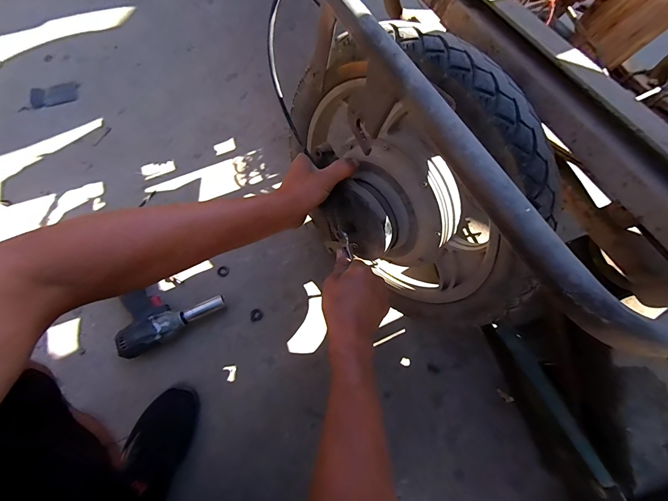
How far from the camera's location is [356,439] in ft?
1.026

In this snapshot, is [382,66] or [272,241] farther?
[272,241]

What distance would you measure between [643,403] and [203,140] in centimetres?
92.7

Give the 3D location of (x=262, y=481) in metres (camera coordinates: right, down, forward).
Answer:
(-0.123, 0.397, 0.532)

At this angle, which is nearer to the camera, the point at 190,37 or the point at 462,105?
the point at 462,105

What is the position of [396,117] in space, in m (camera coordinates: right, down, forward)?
(0.077, -0.164, 0.384)

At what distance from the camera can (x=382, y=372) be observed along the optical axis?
599 mm

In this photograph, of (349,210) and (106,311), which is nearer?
(349,210)

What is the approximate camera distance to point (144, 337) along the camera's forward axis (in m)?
0.561

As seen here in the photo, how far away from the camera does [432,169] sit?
1.258 feet

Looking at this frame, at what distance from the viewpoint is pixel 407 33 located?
30.6cm

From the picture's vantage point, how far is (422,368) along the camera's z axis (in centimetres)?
59.9

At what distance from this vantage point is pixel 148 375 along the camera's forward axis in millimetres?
574

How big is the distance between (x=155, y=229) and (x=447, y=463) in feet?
1.911

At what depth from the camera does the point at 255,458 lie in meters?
0.547

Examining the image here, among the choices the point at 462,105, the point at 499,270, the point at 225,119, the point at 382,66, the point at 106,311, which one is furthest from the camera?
the point at 225,119

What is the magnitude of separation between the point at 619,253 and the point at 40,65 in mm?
1278

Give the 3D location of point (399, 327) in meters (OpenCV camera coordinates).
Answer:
(0.133, 0.156, 0.632)

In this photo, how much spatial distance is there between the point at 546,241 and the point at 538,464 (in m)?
0.551

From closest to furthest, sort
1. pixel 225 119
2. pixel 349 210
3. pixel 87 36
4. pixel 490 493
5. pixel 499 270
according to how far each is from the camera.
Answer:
pixel 499 270 → pixel 349 210 → pixel 490 493 → pixel 225 119 → pixel 87 36

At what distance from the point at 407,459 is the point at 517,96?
577mm

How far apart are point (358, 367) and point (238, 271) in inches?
15.63

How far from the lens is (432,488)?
52.5 cm
